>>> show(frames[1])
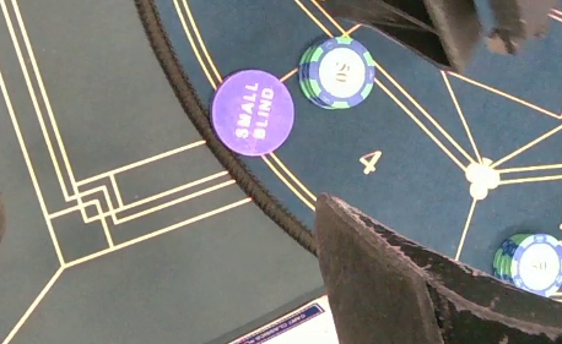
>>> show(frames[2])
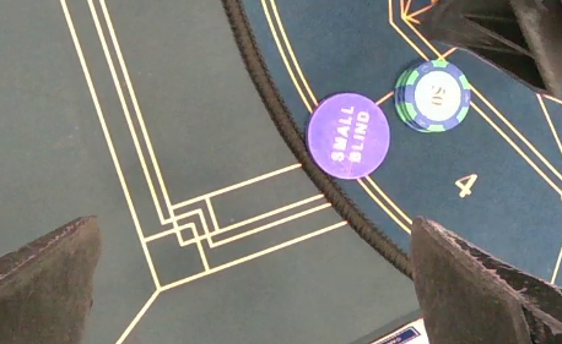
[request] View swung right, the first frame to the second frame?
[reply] no
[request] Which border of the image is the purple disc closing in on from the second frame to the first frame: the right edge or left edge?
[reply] left edge
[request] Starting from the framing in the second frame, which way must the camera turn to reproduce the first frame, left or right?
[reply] right
